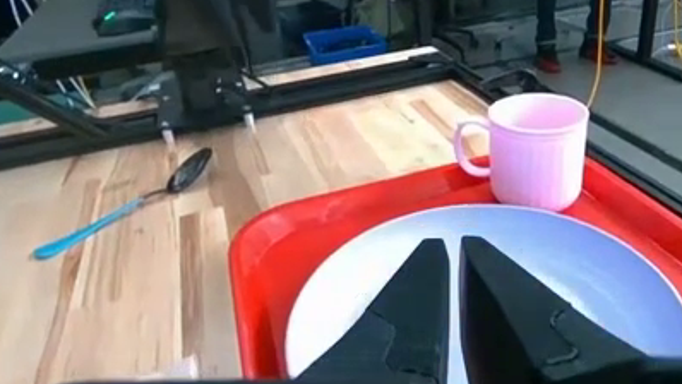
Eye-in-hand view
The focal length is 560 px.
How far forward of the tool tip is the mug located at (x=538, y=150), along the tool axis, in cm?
For the fingertips to be even with the mug located at (x=538, y=150), the arm must advance 36.1 cm.

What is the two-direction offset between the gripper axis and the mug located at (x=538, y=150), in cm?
In gripper coordinates, pointing the fingers straight at the mug located at (x=538, y=150) calls for a shift of 11.3 cm right and 10.4 cm down.

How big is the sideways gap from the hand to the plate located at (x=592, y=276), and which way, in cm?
For the fingers to line up with the plate located at (x=592, y=276), the hand should shift 13.3 cm right.

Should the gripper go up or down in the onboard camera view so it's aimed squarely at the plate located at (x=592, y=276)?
To face the plate located at (x=592, y=276) head-on, the arm should shift in its camera frame down.

